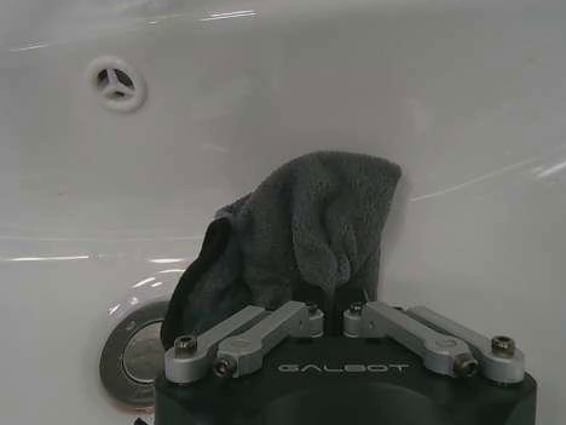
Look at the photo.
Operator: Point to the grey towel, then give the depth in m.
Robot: <310, 227>, 0.18m
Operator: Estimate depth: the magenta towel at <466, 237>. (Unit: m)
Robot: No magenta towel in view.
